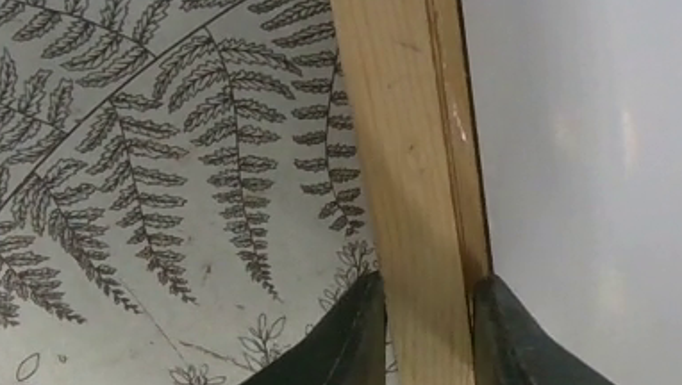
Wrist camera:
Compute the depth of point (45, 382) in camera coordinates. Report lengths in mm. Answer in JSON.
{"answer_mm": 181}
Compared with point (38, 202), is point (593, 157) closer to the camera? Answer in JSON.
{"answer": true}
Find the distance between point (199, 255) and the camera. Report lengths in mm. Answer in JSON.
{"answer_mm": 164}
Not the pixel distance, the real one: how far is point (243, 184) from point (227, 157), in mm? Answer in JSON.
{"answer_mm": 6}
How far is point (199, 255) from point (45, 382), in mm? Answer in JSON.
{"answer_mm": 50}
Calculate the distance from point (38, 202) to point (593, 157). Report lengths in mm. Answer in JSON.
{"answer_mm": 111}
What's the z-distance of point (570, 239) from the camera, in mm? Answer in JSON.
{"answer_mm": 149}
